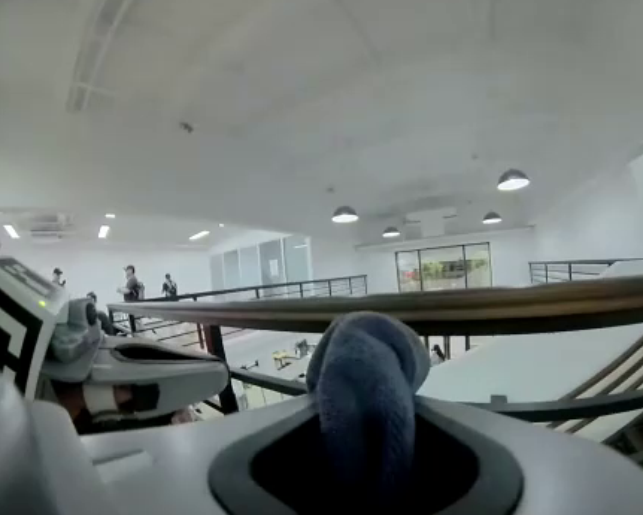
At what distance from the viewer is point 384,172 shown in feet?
16.298

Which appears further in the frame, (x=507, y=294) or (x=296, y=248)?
(x=296, y=248)

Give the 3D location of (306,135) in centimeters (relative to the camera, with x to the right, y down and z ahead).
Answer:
(-31.6, -214.0, 381.6)

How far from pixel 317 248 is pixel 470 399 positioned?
5363 mm

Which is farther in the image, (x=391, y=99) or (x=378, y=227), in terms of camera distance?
(x=378, y=227)

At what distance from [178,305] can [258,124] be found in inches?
136.79

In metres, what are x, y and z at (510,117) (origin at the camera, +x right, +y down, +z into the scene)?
(2.935, -2.445, 2.600)

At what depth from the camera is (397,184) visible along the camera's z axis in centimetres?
545.5

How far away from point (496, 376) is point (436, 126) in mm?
3884

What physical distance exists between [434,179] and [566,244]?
11.248ft

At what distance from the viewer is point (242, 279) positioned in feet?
25.566

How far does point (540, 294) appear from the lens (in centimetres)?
23.7

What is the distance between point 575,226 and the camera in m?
2.589

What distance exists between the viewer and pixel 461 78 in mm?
2268

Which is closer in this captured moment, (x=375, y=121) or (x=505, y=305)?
(x=505, y=305)

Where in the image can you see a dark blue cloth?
(364,390)

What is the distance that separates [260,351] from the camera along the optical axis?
3997 millimetres

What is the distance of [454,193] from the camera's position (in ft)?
18.431
